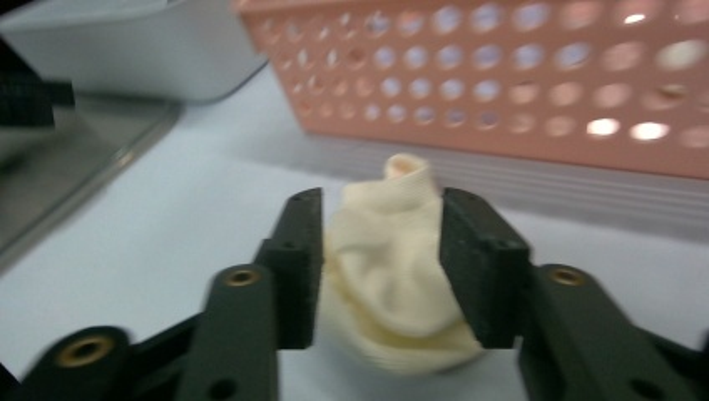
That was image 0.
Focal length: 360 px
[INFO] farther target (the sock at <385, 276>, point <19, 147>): Point <19, 147>
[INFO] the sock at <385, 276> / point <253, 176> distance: 126 millimetres
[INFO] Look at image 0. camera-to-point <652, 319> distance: 113 millimetres
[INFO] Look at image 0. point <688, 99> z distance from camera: 122 millimetres
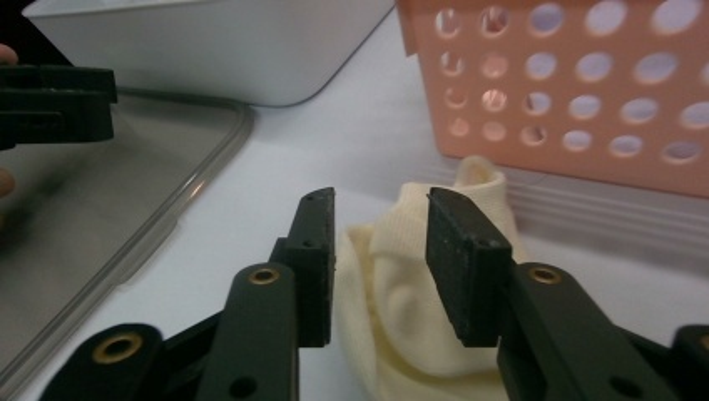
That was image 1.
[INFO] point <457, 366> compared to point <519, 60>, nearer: Point <457, 366>
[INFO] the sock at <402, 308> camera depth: 108 millimetres
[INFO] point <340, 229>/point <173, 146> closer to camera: Point <340, 229>
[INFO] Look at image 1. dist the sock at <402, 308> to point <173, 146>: 212 millimetres
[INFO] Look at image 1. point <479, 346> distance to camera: 76 millimetres
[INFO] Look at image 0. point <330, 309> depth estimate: 121 millimetres
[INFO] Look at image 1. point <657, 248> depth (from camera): 123 millimetres
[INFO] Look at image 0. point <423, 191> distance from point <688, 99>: 96 millimetres
